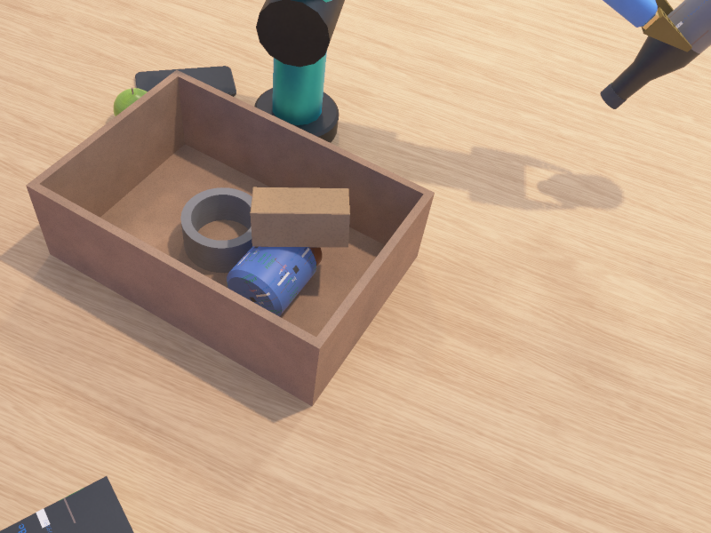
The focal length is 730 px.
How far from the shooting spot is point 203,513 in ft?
2.353

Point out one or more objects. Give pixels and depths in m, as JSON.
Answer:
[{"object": "jar", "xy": [274, 274], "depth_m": 0.814}, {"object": "bottle", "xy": [664, 53], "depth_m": 0.857}, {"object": "box", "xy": [299, 217], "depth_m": 0.801}]

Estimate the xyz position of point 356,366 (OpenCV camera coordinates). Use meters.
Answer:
(0.002, 0.116, 0.840)

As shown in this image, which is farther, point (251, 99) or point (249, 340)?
point (251, 99)

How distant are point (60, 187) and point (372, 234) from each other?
15.12 inches

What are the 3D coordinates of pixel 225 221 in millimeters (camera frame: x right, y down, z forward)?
(-170, -59, 952)

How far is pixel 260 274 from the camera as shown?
80.9 cm

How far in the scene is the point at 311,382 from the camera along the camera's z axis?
2.509ft

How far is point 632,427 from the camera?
0.829 meters

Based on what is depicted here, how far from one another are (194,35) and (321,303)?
57.3 centimetres

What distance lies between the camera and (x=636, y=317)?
3.048 feet

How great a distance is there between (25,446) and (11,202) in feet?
1.144

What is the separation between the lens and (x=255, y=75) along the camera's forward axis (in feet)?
3.773

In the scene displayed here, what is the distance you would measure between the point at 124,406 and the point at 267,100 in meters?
0.498

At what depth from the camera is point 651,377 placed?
87.4 centimetres

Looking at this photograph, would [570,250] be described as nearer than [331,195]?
No

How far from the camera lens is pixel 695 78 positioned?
4.184ft

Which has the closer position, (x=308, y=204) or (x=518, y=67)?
(x=308, y=204)
